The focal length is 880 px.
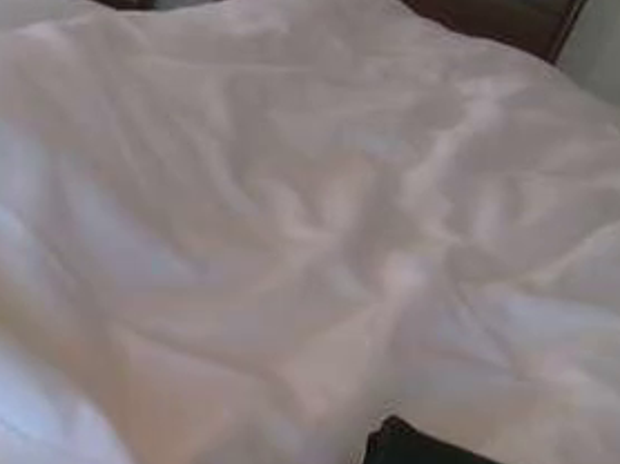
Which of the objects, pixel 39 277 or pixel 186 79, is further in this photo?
pixel 186 79

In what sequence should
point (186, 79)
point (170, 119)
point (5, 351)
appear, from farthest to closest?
1. point (186, 79)
2. point (170, 119)
3. point (5, 351)

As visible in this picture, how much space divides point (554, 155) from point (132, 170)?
1.832 feet

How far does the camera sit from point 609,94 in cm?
348.1

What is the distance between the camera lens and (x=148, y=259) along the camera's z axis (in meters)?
0.353

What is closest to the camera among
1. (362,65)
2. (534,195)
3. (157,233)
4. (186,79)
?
(157,233)

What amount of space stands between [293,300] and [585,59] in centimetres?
332.2

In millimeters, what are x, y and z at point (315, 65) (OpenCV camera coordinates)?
(3, -143, 802)

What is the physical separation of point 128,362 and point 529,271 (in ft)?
1.000

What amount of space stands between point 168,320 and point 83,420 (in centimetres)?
9.7

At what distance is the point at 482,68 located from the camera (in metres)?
1.270

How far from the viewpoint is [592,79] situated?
137.04 inches

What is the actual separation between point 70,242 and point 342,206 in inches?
8.31

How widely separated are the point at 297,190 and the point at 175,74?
0.119 meters

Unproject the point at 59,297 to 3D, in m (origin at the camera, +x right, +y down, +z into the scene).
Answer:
(-0.086, 0.022, 0.297)

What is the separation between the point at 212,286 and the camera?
0.366 meters

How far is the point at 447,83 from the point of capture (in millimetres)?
1121

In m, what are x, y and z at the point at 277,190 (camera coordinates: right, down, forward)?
(-0.018, -0.021, 0.488)

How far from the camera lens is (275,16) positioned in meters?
0.886

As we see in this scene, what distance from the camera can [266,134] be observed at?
57.0cm

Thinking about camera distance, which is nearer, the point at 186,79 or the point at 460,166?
the point at 186,79

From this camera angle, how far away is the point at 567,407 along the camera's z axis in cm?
37.4

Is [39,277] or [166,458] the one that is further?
[39,277]
